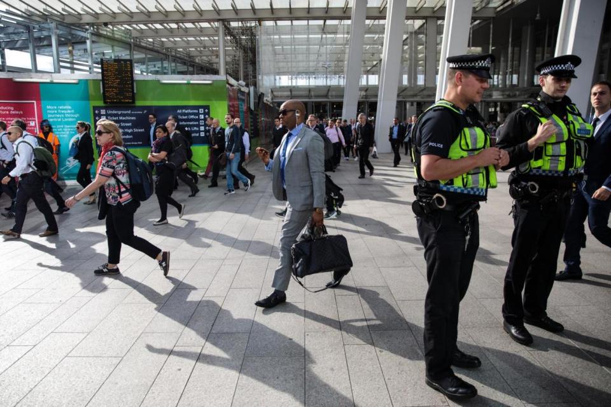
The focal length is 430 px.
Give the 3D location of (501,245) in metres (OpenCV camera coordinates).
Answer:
(2.62, 0.56, 5.73)

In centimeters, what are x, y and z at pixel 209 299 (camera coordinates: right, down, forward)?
(-93, 93, 413)

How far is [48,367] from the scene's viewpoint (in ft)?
9.93

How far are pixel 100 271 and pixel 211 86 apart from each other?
8.99 metres

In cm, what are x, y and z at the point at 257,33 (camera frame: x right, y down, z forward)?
(-324, -1150, 2892)

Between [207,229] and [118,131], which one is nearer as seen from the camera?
[118,131]

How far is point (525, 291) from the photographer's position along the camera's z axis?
346 cm

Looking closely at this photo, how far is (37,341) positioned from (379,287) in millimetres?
3029

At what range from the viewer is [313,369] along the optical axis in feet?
9.44

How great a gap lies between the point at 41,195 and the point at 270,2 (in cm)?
2075

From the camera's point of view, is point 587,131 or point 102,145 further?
point 102,145

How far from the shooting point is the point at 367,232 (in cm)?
655

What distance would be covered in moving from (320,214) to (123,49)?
15.5 meters

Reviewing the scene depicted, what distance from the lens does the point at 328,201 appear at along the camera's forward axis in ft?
21.6

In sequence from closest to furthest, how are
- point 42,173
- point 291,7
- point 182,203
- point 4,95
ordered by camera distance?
point 42,173
point 182,203
point 4,95
point 291,7

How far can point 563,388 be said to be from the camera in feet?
8.54

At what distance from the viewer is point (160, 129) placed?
754 centimetres

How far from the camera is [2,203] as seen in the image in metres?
10.1

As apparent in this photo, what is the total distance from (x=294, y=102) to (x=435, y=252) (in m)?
1.98

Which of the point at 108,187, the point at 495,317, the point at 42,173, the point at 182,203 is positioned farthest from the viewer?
the point at 182,203

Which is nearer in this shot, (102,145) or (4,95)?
(102,145)

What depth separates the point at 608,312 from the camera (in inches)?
143

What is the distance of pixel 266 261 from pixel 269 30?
29491 millimetres
